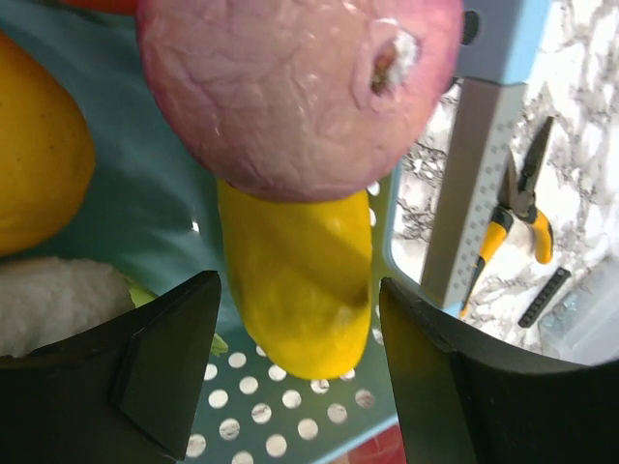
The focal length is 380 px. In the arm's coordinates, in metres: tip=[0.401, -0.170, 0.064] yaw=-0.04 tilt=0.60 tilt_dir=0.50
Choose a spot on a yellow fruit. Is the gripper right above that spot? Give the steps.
Yellow fruit: at (290, 329)
Spot straight below the gripper: (295, 284)
Offset right in the picture ≈ -0.010 m
Offset up in the picture ≈ -0.006 m
Picture right, in the arm's axes = (cos(yaw), sin(yaw)) = (cos(-0.04), sin(-0.04)) = (0.999, -0.040)
Picture up, in the arm's axes = (-sin(yaw), cos(yaw)) = (0.040, 0.999)
Move = offset right × picture right + offset up × picture up = -0.010 × (0.999, -0.040) + (-0.006) × (0.040, 0.999) = (-0.010, -0.006) m
Goal = tip + move = (0.401, -0.170) + (-0.010, -0.006) = (0.391, -0.176) m
Length of the move = √((-0.010)² + (-0.006)²) = 0.012 m
Lined up (within 0.02 m)? 0.012 < 0.02, so yes
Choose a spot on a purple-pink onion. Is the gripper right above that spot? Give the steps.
Purple-pink onion: at (290, 86)
Spot straight below the gripper: (295, 284)
Offset right in the picture ≈ -0.022 m
Offset up in the picture ≈ 0.084 m
Picture right, in the arm's axes = (cos(yaw), sin(yaw)) = (cos(-0.04), sin(-0.04)) = (0.999, -0.040)
Picture up, in the arm's axes = (-sin(yaw), cos(yaw)) = (0.040, 0.999)
Move = offset right × picture right + offset up × picture up = -0.022 × (0.999, -0.040) + 0.084 × (0.040, 0.999) = (-0.019, 0.085) m
Goal = tip + move = (0.401, -0.170) + (-0.019, 0.085) = (0.382, -0.085) m
Length of the move = √((-0.019)² + 0.085²) = 0.087 m
Lined up (within 0.02 m)? 0.087 ≥ 0.02, so no
